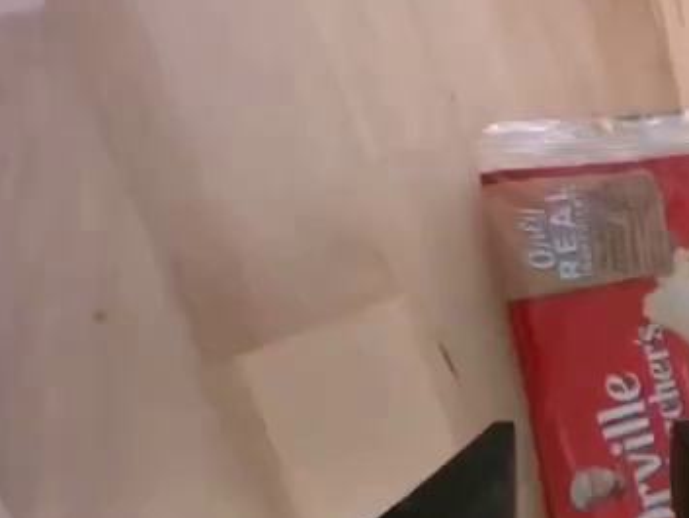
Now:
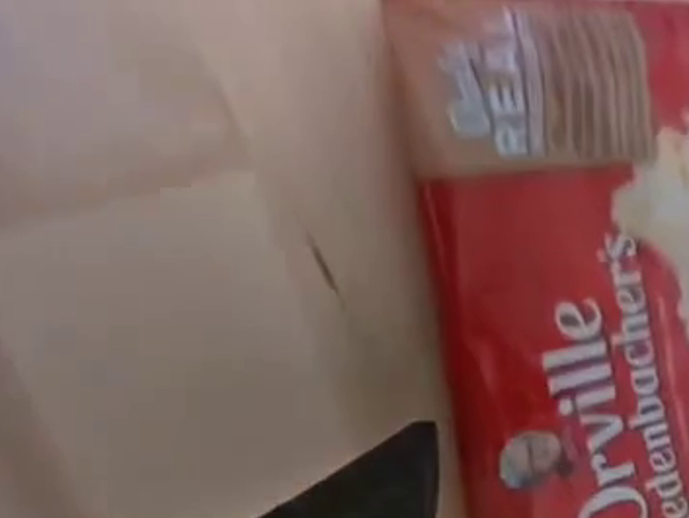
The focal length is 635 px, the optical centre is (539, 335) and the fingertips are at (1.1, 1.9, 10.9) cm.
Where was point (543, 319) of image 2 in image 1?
[597, 388]
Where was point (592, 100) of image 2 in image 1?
[624, 235]
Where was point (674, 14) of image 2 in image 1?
[681, 166]
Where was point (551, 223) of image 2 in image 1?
[599, 322]
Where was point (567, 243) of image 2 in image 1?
[611, 334]
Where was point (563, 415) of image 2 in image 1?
[615, 455]
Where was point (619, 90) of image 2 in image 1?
[643, 226]
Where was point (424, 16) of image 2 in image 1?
[509, 197]
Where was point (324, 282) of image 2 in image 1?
[448, 370]
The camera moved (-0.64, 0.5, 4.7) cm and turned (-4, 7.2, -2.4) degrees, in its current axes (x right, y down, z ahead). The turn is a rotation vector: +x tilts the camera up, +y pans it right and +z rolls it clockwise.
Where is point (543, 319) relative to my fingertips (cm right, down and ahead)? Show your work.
Same point in image 1: (597, 388)
Lens distortion: small
Without the rotation = (597, 388) rotated by (4, -7.2, 2.4) degrees = (516, 344)
Parallax in x = 516 - 543 = -27 px
Pixels from centre = 516 - 539 = -23 px
Depth = (focal length * move right - pixels from centre * move ahead) / parallax = (635 * (-0.64) - (-23) * 4.7) / (-27) = (-406.4 - (-108.1)) / (-27) = -298.3 / (-27) = 11.0 cm
Right of the camera = (x - centre x) * depth / focal length = (543 - 539) * 11.0 / 635 = 0.1 cm
Down from the camera = (y - centre y) * depth / focal length = (319 - 335) * 11.0 / 635 = -0.3 cm
From the fingertips = (right, down, depth) - fingertips = (0.1, -0.3, 11.0) - (1.1, 1.9, 10.9) = (-1.0, -2.2, 0.1) cm
Between the fingers? no
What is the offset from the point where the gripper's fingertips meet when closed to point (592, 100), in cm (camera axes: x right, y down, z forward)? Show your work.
Same point in image 1: (624, 235)
Lens distortion: small
Without the rotation = (624, 235) rotated by (4, -7.2, 2.4) degrees = (549, 192)
Parallax in y = 192 - 100 = 92 px
Pixels from centre = 192 - 335 = -143 px
Depth = (focal length * move down - pixels from centre * move ahead) / parallax = (635 * 0.5 - (-143) * 4.7) / 92 = (317.5 - (-672.1)) / 92 = 989.6 / 92 = 10.8 cm
Right of the camera = (x - centre x) * depth / focal length = (592 - 539) * 10.8 / 635 = 0.9 cm
Down from the camera = (y - centre y) * depth / focal length = (100 - 335) * 10.8 / 635 = -4.0 cm
From the fingertips = (right, down, depth) - fingertips = (0.9, -4.0, 10.8) - (1.1, 1.9, 10.9) = (-0.2, -5.9, -0.1) cm
Between the fingers? no
